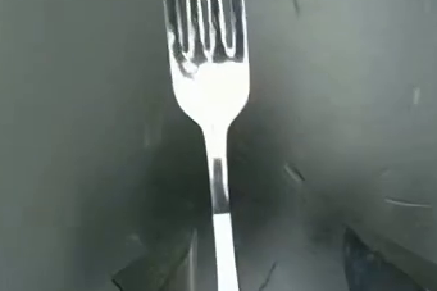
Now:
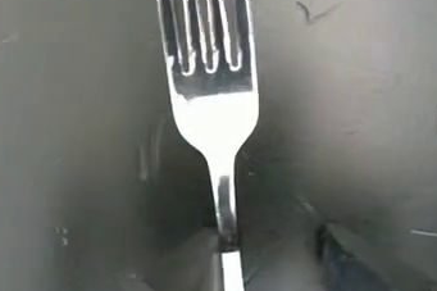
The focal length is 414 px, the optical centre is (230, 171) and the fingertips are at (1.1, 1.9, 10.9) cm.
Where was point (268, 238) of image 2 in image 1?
[257, 207]
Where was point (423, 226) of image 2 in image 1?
[395, 195]
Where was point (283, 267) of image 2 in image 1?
[271, 232]
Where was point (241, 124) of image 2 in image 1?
[234, 95]
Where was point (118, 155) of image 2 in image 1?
[122, 136]
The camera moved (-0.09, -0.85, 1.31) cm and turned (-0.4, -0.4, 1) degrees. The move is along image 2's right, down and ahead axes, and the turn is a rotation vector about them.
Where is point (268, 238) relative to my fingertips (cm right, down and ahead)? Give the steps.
Same point in image 1: (257, 207)
Lens distortion: small
With the camera's turn undone = (257, 207) rotated by (0.4, 0.4, -1) degrees = (260, 204)
Parallax in y = 204 - 238 = -34 px
Pixels from centre = 204 - 171 = 33 px
Depth = (focal length · move down - pixels from centre · move ahead) / parallax = (414 · (-0.85) - 33 · 1.31) / (-34) = (-351.9 - 43.23) / (-34) = -395.13 / (-34) = 11.6 cm
Right of the camera = (x - centre x) · depth / focal length = (268 - 230) · 11.6 / 414 = 1.1 cm
Down from the camera = (y - centre y) · depth / focal length = (238 - 171) · 11.6 / 414 = 1.9 cm
Offset = (right, down, depth) - fingertips = (1.1, 1.9, 11.6) - (1.1, 1.9, 10.9) = (0.0, 0.0, 0.7) cm
Between the fingers? maybe
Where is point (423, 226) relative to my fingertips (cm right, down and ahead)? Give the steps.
Same point in image 1: (395, 195)
Lens distortion: small
With the camera's turn undone = (395, 195) rotated by (0.4, 0.4, -1) degrees = (399, 189)
Parallax in y = 189 - 226 = -37 px
Pixels from centre = 189 - 171 = 18 px
Depth = (focal length · move down - pixels from centre · move ahead) / parallax = (414 · (-0.85) - 18 · 1.31) / (-37) = (-351.9 - 23.58) / (-37) = -375.48 / (-37) = 10.1 cm
Right of the camera = (x - centre x) · depth / focal length = (423 - 230) · 10.1 / 414 = 4.7 cm
Down from the camera = (y - centre y) · depth / focal length = (226 - 171) · 10.1 / 414 = 1.3 cm
Offset = (right, down, depth) - fingertips = (4.7, 1.3, 10.1) - (1.1, 1.9, 10.9) = (3.6, -0.6, -0.8) cm
Between the fingers? maybe
